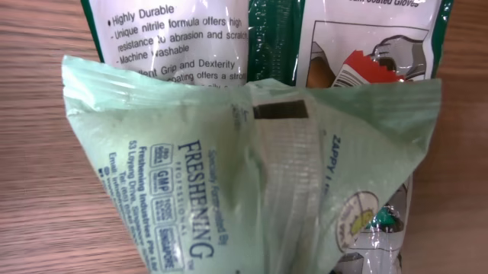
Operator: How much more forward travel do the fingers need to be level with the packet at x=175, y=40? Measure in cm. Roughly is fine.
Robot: Around 2 cm to go.
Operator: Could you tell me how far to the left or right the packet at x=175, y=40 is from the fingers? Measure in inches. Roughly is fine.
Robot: From here, 1 in to the left.
